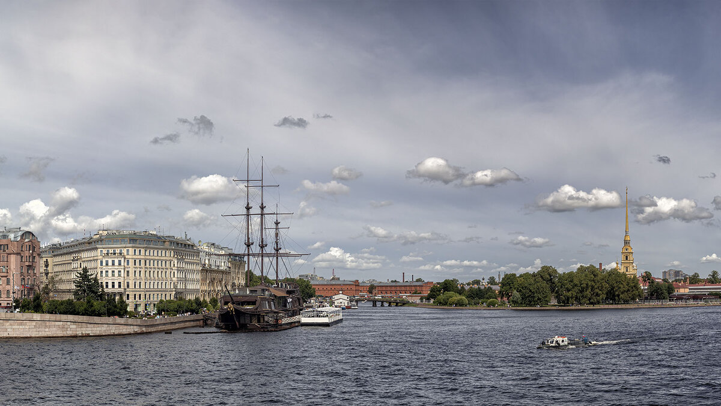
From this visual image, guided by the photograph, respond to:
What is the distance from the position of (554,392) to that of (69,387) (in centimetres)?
4347

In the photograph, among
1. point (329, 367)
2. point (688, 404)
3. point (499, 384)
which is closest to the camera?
point (688, 404)

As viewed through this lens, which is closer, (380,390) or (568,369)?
(380,390)

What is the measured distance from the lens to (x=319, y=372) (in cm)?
7319

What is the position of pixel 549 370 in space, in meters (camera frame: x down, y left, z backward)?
(17.88, -20.23, -72.50)

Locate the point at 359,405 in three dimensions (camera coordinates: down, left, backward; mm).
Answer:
(16405, 73, -54875)

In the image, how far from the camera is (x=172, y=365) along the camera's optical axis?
75.4m

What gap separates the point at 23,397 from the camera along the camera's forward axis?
186 feet

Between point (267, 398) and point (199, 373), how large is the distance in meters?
15.3

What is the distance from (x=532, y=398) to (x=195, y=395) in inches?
1135

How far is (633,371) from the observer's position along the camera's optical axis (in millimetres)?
71375

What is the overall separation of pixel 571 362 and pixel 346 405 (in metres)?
34.0

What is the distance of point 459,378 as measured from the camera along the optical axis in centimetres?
6794

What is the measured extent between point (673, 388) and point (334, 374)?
107ft

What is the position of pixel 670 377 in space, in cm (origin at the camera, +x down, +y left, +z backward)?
(1740, -3093, -6762)

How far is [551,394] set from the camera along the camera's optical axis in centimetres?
5866

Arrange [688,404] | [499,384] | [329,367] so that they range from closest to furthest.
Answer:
[688,404]
[499,384]
[329,367]

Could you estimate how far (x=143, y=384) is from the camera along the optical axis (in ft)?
208

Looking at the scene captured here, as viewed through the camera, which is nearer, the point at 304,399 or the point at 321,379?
the point at 304,399

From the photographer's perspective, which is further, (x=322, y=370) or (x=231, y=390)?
(x=322, y=370)

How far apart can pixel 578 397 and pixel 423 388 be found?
539 inches

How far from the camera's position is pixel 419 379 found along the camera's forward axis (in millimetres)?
67375

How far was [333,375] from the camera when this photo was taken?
70.5 m
